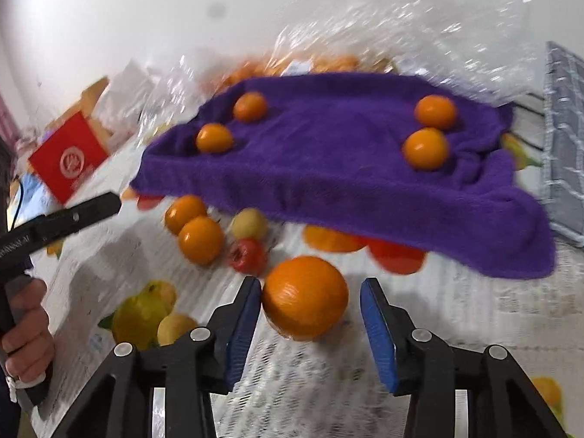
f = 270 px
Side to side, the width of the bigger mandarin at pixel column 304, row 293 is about 4 cm.
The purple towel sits 23 cm from the camera.
